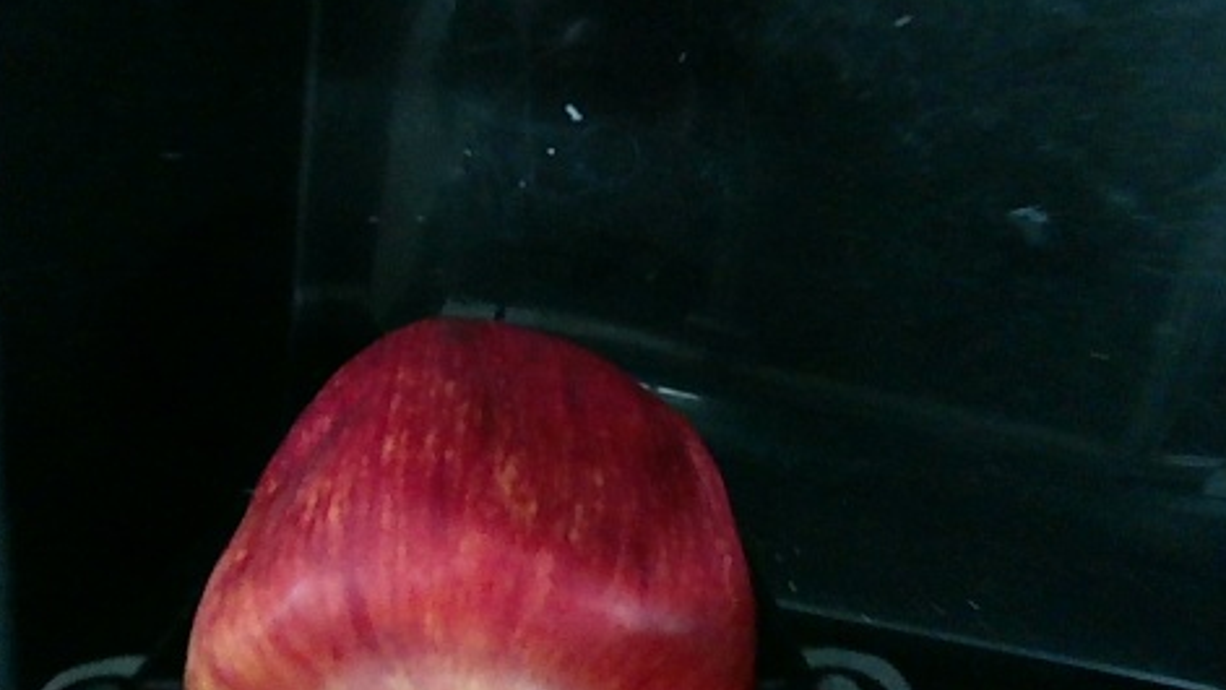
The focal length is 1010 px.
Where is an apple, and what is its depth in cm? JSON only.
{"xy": [475, 587], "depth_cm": 10.8}
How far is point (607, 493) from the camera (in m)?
0.121
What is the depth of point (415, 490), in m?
0.115
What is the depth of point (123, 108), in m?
0.143
